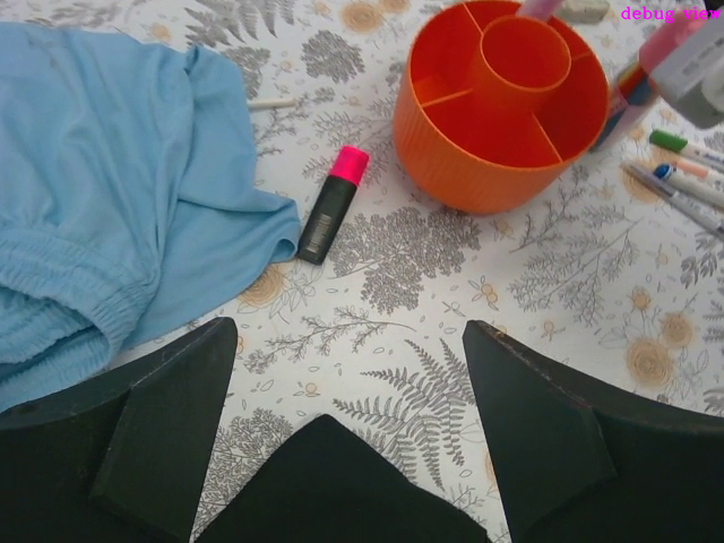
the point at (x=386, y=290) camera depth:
35.8 cm.
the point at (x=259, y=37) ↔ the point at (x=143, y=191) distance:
19.2 cm.
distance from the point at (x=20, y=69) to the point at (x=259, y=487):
38.8 cm.
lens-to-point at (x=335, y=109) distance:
40.3 cm.
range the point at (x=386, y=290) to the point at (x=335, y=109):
17.5 cm.
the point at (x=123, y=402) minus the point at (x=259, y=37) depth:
-34.0 cm.
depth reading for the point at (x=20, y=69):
36.8 cm.
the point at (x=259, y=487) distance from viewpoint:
29.4 cm.
